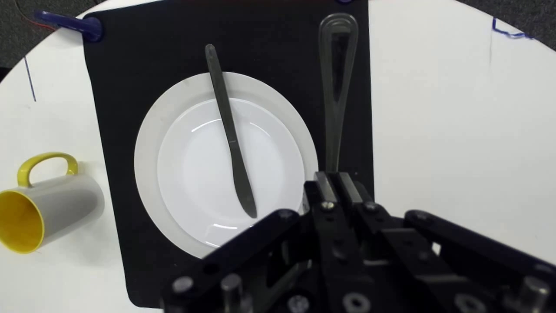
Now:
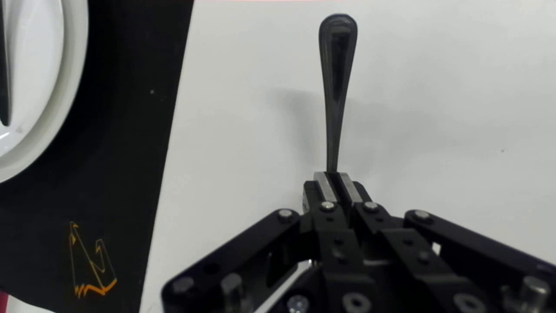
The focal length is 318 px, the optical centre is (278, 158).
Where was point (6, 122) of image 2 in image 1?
[254, 216]
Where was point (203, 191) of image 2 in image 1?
hidden
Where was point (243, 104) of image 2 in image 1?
[429, 166]
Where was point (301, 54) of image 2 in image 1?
[463, 130]
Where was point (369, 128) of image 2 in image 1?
[516, 165]
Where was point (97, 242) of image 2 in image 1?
hidden
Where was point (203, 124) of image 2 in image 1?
[402, 184]
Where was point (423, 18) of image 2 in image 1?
[538, 98]
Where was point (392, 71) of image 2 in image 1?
[525, 130]
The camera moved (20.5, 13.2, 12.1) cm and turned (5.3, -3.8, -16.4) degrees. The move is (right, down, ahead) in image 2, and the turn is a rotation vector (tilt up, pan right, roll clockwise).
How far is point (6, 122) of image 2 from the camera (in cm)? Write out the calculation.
Match in image 1: (254, 216)
Lens distortion: small
Without the rotation = (254, 216) rotated by (-5.3, 3.8, 16.4) degrees = (255, 240)
Disparity in x = 255 - 6 = 249 px
Pixels from centre = 255 - 278 = -23 px
Depth = (focal length * move right - pixels from centre * move ahead) / disparity = (318 * 20.5 - (-23) * 12.1) / 249 = (6519 - (-278.3)) / 249 = 6797.3 / 249 = 27.3 cm
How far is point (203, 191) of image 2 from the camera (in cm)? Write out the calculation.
Match in image 1: hidden, so can't triangulate
Depth ~ 23.6 cm
